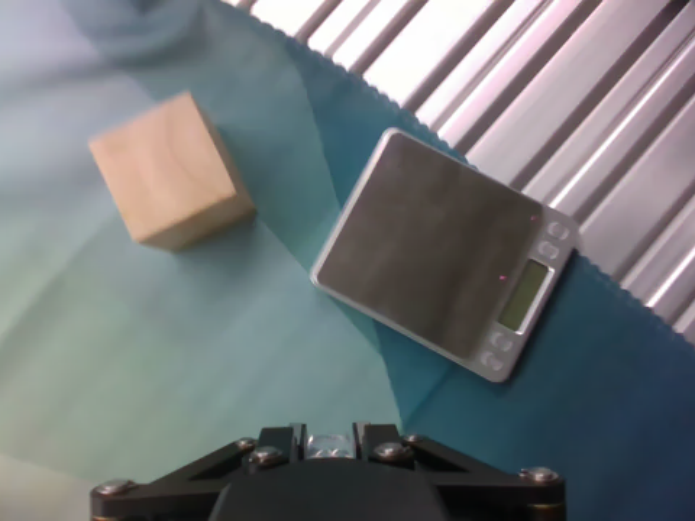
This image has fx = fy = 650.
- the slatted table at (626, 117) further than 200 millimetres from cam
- yes
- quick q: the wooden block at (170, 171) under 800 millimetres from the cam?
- yes
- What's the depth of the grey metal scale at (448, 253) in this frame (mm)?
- 375 millimetres
